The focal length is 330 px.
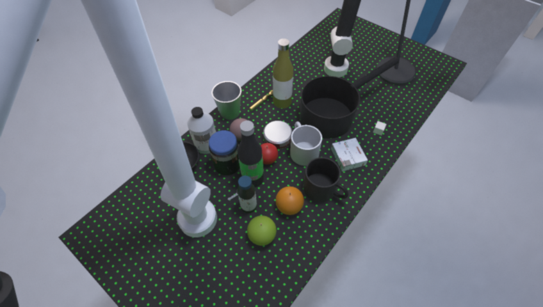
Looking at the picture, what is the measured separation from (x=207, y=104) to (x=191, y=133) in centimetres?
146.0

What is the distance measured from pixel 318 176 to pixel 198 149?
13.78 inches

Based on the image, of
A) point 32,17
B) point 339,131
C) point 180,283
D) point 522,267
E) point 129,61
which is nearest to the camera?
point 32,17

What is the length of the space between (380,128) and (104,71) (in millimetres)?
2283

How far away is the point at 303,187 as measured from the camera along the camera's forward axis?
880 millimetres

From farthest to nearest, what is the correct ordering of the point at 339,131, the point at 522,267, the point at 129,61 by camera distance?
1. the point at 522,267
2. the point at 339,131
3. the point at 129,61

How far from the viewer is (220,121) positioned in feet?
3.366

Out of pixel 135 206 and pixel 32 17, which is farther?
pixel 135 206

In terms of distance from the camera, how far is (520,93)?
2.324m

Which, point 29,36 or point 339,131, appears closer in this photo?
point 29,36

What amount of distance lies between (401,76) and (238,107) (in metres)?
0.560

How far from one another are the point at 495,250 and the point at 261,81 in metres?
1.529

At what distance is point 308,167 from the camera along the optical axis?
0.859 metres

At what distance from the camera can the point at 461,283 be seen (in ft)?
5.316

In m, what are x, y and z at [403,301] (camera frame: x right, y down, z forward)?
(0.634, 0.711, 1.576)

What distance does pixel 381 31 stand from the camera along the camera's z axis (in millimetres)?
1268

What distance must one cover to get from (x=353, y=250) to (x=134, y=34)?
159.3 cm

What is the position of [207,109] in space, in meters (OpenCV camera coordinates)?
(-0.446, -0.304, 2.277)

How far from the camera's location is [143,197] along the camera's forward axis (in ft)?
2.892

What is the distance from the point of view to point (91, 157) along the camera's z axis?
2068mm

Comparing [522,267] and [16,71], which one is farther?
[522,267]

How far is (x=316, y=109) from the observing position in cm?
104.5

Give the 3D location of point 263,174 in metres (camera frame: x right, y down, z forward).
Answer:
(-0.022, 0.058, 0.891)
